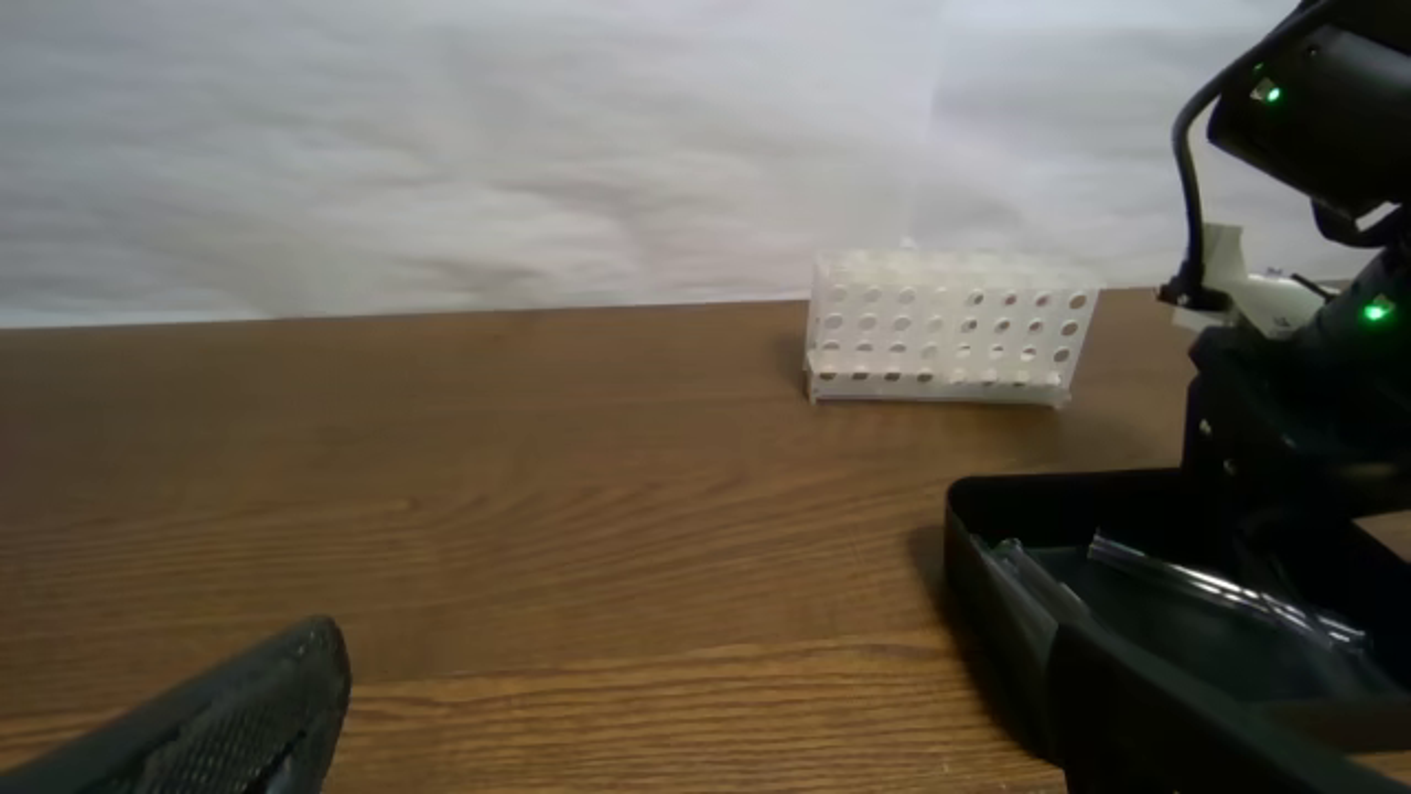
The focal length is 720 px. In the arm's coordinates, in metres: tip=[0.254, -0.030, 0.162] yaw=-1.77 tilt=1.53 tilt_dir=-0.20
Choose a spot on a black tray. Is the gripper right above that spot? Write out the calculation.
Black tray: at (977, 570)
Where the gripper would land: below the image
Error right in the image ≈ 0.114 m
Error up in the image ≈ 0.172 m
Image right, in the arm's axes = (cos(yaw), sin(yaw)) = (cos(-1.77), sin(-1.77)) = (-0.198, -0.980)
Image up, in the arm's axes = (-sin(yaw), cos(yaw)) = (0.980, -0.198)
Move = error right * image right + error up * image up = 0.114 * (-0.198, -0.980) + 0.172 * (0.980, -0.198) = (0.146, -0.146) m
Goal = tip + move = (0.254, -0.030) + (0.146, -0.146) = (0.400, -0.176) m
Length of the move = sqrt(0.146^2 + (-0.146)^2) = 0.206 m
Lined up (within 0.02 m)? 0.206 >= 0.02, so no
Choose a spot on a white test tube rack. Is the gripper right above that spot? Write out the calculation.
White test tube rack: at (949, 331)
Where the gripper would land: below the image
Error right in the image ≈ 0.151 m
Error up in the image ≈ 0.385 m
Image right, in the arm's axes = (cos(yaw), sin(yaw)) = (cos(-1.77), sin(-1.77)) = (-0.198, -0.980)
Image up, in the arm's axes = (-sin(yaw), cos(yaw)) = (0.980, -0.198)
Move = error right * image right + error up * image up = 0.151 * (-0.198, -0.980) + 0.385 * (0.980, -0.198) = (0.347, -0.224) m
Goal = tip + move = (0.254, -0.030) + (0.347, -0.224) = (0.601, -0.254) m
Length of the move = sqrt(0.347^2 + (-0.224)^2) = 0.413 m
Lined up (within 0.02 m)? 0.413 >= 0.02, so no
